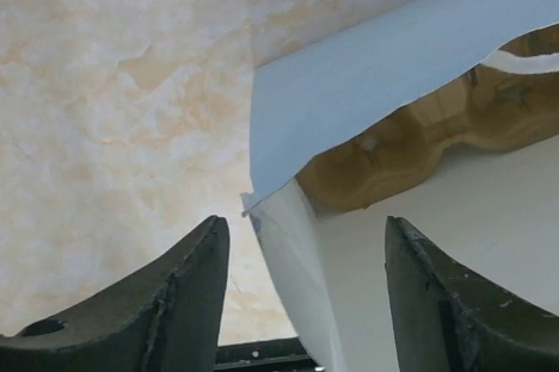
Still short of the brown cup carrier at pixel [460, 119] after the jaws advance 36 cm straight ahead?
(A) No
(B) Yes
A
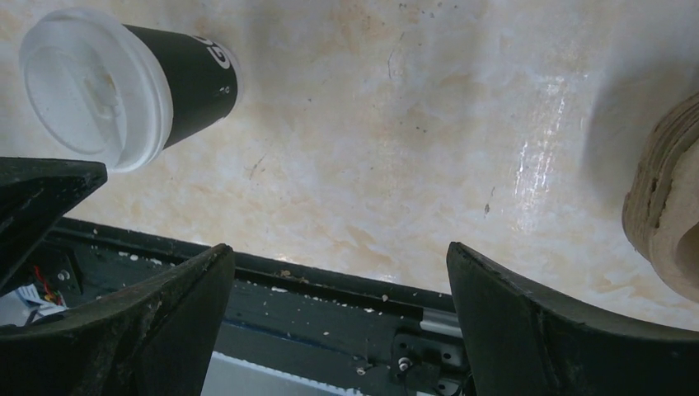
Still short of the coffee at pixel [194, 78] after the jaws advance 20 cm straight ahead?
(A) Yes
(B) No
B
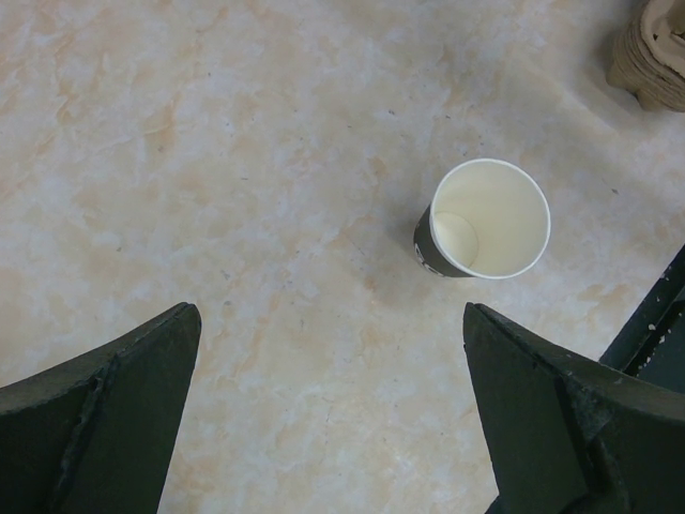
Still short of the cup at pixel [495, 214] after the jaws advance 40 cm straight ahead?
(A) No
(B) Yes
A
